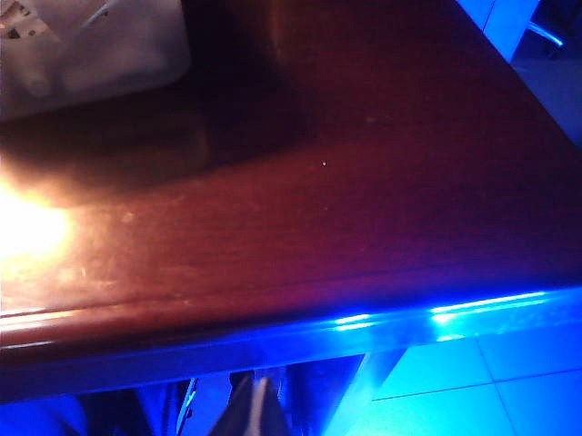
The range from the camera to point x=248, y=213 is 21.4 cm.
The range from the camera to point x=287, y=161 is 23.8 cm.
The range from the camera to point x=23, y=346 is 16.9 cm.
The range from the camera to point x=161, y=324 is 17.7 cm.
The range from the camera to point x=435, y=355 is 115.3 cm.
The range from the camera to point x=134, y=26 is 23.9 cm.
